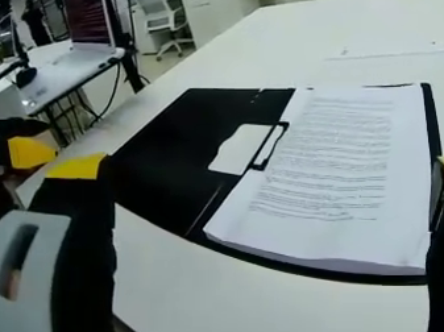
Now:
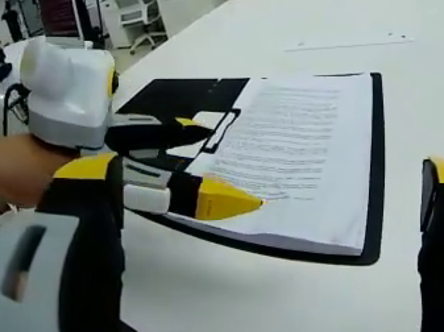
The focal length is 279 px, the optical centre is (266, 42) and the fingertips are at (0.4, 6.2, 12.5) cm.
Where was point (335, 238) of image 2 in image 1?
[405, 260]
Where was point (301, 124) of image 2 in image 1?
[355, 138]
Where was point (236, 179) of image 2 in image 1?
[292, 199]
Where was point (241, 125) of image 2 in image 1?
[292, 140]
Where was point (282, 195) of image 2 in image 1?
[344, 216]
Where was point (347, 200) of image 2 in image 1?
[411, 219]
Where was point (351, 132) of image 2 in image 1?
[408, 146]
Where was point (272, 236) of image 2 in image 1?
[334, 260]
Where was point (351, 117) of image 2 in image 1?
[406, 131]
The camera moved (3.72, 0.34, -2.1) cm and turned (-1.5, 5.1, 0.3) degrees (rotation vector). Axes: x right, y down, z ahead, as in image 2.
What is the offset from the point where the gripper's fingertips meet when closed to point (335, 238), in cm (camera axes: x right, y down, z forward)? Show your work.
Same point in image 1: (405, 260)
Lens distortion: too large to triangulate
Depth by eye ≈ 18.7 cm
Right of the camera ≈ 5.8 cm
Down from the camera ≈ 16.5 cm
Offset = (right, down, depth) - fingertips = (5.8, 16.5, 18.7) - (0.4, 6.2, 12.5) = (5.4, 10.3, 6.2) cm
Would closing now pinch that exact spot? no
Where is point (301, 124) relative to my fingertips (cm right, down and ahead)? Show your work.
Same point in image 1: (355, 138)
Lens distortion: too large to triangulate
Depth by eye ≈ 35.1 cm
Right of the camera ≈ 4.5 cm
Down from the camera ≈ 10.7 cm
Offset = (right, down, depth) - fingertips = (4.5, 10.7, 35.1) - (0.4, 6.2, 12.5) = (4.1, 4.5, 22.6) cm
Would closing now pinch that exact spot? no
